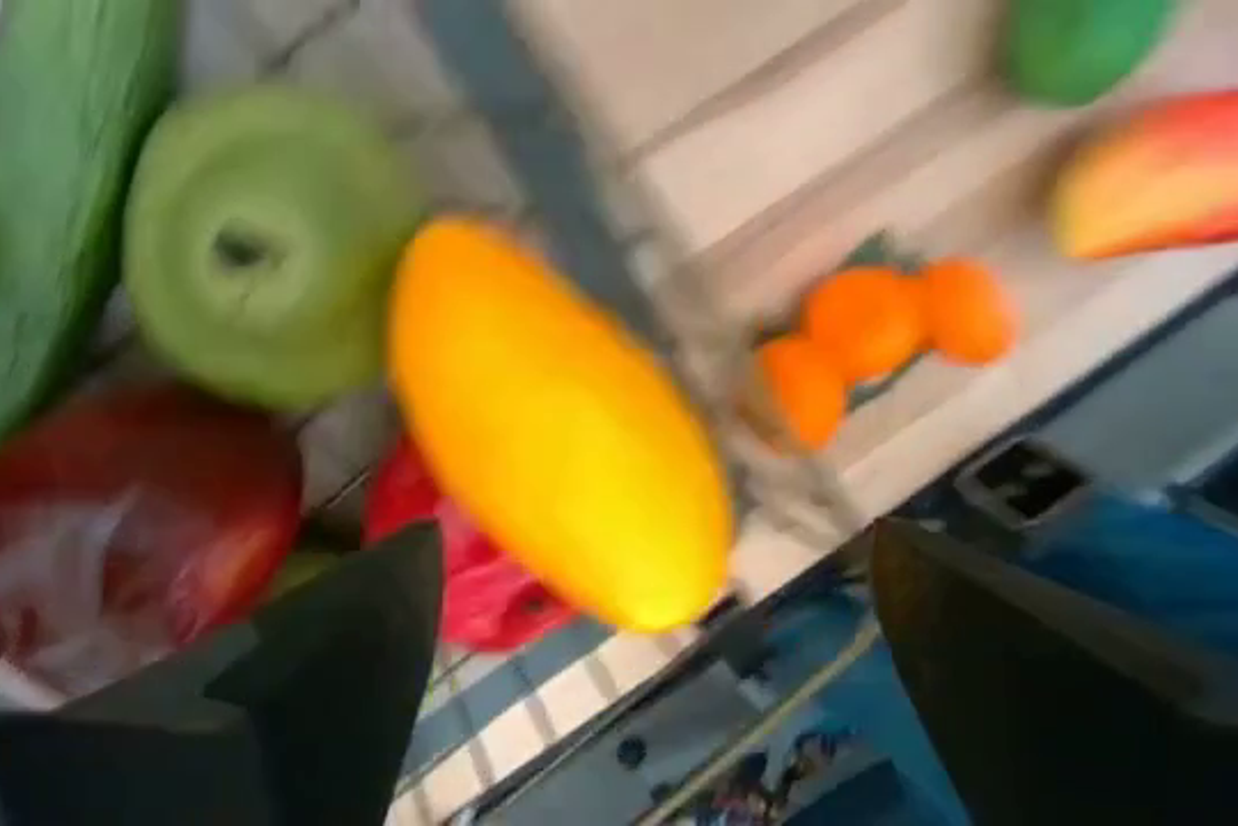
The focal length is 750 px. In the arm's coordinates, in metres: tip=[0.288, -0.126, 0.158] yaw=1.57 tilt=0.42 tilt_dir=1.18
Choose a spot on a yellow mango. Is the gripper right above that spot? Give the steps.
Yellow mango: at (560, 425)
Going straight down, the gripper lands at: (536, 397)
Gap right in the image ~ 0.004 m
Gap up in the image ~ -0.006 m
Image right, in the arm's axes = (cos(yaw), sin(yaw)) = (cos(1.57), sin(1.57)) = (0.001, 1.000)
Image up, in the arm's axes = (-sin(yaw), cos(yaw)) = (-1.000, 0.001)
Move = gap right * image right + gap up * image up = 0.004 * (0.001, 1.000) + (-0.006) * (-1.000, 0.001) = (0.006, 0.004) m
Target = tip + move = (0.288, -0.126) + (0.006, 0.004) = (0.294, -0.122) m
Length of the move = sqrt(0.006**2 + 0.004**2) = 0.007 m
Lined up (within 0.02 m)? 0.007 < 0.02, so yes
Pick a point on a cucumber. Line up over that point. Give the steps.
Cucumber: at (17, 207)
Going straight down, the gripper lands at: (536, 397)
Gap right in the image ~ -0.098 m
Gap up in the image ~ 0.032 m
Image right, in the arm's axes = (cos(yaw), sin(yaw)) = (cos(1.57), sin(1.57)) = (0.001, 1.000)
Image up, in the arm's axes = (-sin(yaw), cos(yaw)) = (-1.000, 0.001)
Move = gap right * image right + gap up * image up = -0.098 * (0.001, 1.000) + 0.032 * (-1.000, 0.001) = (-0.032, -0.098) m
Target = tip + move = (0.288, -0.126) + (-0.032, -0.098) = (0.256, -0.224) m
Length of the move = sqrt((-0.032)**2 + (-0.098)**2) = 0.103 m
Lined up to begin with (within 0.02 m)? 0.103 >= 0.02, so no
